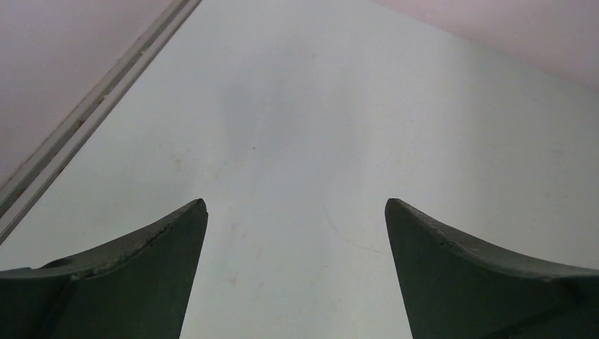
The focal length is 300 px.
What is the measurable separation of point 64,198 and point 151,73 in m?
0.155

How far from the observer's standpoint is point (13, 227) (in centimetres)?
23.4

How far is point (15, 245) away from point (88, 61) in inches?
7.53

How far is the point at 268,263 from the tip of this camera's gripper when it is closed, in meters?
0.129

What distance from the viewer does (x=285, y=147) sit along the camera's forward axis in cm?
31.9

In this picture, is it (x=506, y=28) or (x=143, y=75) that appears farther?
(x=506, y=28)

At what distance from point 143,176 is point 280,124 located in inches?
5.68

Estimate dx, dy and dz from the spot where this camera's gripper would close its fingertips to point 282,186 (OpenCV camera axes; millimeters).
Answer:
(-17, -2, 148)

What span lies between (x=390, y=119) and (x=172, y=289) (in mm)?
323

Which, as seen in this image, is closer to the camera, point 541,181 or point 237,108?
point 237,108

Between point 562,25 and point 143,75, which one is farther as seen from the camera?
point 562,25

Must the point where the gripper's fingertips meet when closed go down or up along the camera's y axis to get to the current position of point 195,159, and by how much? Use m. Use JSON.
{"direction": "up", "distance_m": 0.028}

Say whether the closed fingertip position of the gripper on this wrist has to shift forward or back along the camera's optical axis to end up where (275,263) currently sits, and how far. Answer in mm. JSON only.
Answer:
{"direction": "forward", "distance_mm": 111}

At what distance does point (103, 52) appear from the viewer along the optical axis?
32.9 centimetres

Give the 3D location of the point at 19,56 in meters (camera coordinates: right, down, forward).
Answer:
(-0.231, -0.094, 0.247)

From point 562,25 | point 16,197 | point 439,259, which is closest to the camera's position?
point 439,259

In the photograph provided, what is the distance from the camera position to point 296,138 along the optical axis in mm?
328

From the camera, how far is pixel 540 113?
44.6 cm

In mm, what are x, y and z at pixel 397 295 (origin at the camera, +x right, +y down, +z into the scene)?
(85, 112, 270)

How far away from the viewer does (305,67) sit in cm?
38.2

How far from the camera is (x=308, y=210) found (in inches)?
11.47

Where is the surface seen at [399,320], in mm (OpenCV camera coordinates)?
(84, 130, 260)

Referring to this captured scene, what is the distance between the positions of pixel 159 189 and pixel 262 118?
0.417 ft

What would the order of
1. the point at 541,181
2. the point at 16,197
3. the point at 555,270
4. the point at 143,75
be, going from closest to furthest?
1. the point at 555,270
2. the point at 16,197
3. the point at 143,75
4. the point at 541,181

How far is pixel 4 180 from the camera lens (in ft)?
0.844

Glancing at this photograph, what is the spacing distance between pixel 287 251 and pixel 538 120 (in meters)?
0.420

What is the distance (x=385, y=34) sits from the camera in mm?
455
